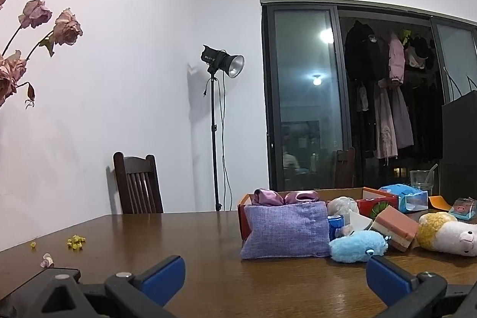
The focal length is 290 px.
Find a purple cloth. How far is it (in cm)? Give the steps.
Pixel: (293, 230)
Opposite edges: (251, 231), (328, 229)
Apparent size = sqrt((328 - 251)^2 + (231 - 229)^2) = 77 px
Actual size ≈ 11.8 cm
Depth = focal length * actual size / apparent size = 290 * 11.8 / 77 = 44.4 cm
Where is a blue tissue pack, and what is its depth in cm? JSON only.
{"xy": [412, 199], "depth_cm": 70.7}
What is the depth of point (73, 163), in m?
0.744
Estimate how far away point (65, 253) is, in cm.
44.9
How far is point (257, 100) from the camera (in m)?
2.130
